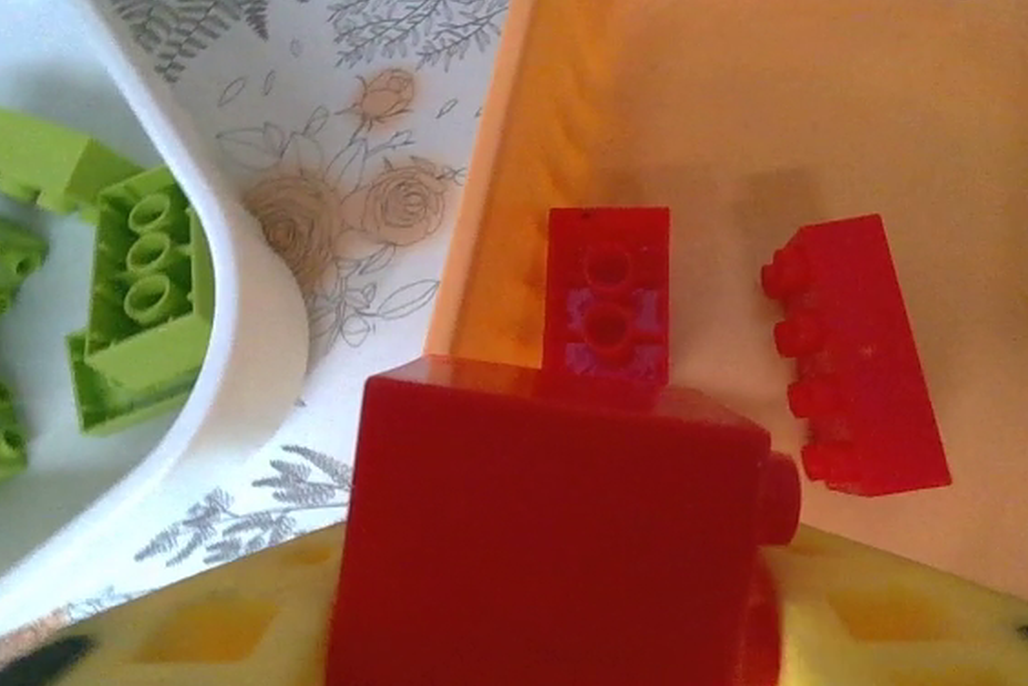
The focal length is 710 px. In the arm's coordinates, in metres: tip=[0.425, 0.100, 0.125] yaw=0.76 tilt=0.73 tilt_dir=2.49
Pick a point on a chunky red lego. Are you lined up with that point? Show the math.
Chunky red lego: pixel (538, 540)
Where the gripper would land if lowered straight down: (552, 555)
Error right in the picture ~ 0.002 m
Error up in the picture ~ 0.004 m
Picture right, in the arm's axes = (cos(yaw), sin(yaw)) = (cos(0.76), sin(0.76)) = (0.725, 0.689)
Picture up, in the arm's axes = (-sin(yaw), cos(yaw)) = (-0.689, 0.725)
Move = error right * picture right + error up * picture up = 0.002 * (0.725, 0.689) + 0.004 * (-0.689, 0.725) = (-0.001, 0.004) m
Goal = tip + move = (0.425, 0.100) + (-0.001, 0.004) = (0.424, 0.104) m
Length of the move = sqrt((-0.001)**2 + 0.004**2) = 0.004 m
Lined up (within 0.02 m)? 0.004 < 0.02, so yes
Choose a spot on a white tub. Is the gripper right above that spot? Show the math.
White tub: pixel (246, 340)
Where the gripper would land if lowered straight down: (552, 555)
Error right in the picture ~ -0.075 m
Error up in the picture ~ 0.041 m
Picture right, in the arm's axes = (cos(yaw), sin(yaw)) = (cos(0.76), sin(0.76)) = (0.725, 0.689)
Picture up, in the arm's axes = (-sin(yaw), cos(yaw)) = (-0.689, 0.725)
Move = error right * picture right + error up * picture up = -0.075 * (0.725, 0.689) + 0.041 * (-0.689, 0.725) = (-0.083, -0.022) m
Goal = tip + move = (0.425, 0.100) + (-0.083, -0.022) = (0.342, 0.078) m
Length of the move = sqrt((-0.083)**2 + (-0.022)**2) = 0.086 m
Lined up (within 0.02 m)? 0.086 >= 0.02, so no
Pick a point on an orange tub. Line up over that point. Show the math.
Orange tub: pixel (555, 11)
Where the gripper would land if lowered straight down: (552, 555)
Error right in the picture ~ -0.004 m
Error up in the picture ~ 0.122 m
Picture right, in the arm's axes = (cos(yaw), sin(yaw)) = (cos(0.76), sin(0.76)) = (0.725, 0.689)
Picture up, in the arm's axes = (-sin(yaw), cos(yaw)) = (-0.689, 0.725)
Move = error right * picture right + error up * picture up = -0.004 * (0.725, 0.689) + 0.122 * (-0.689, 0.725) = (-0.087, 0.086) m
Goal = tip + move = (0.425, 0.100) + (-0.087, 0.086) = (0.338, 0.186) m
Length of the move = sqrt((-0.087)**2 + 0.086**2) = 0.122 m
Lined up to begin with (within 0.02 m)? 0.122 >= 0.02, so no
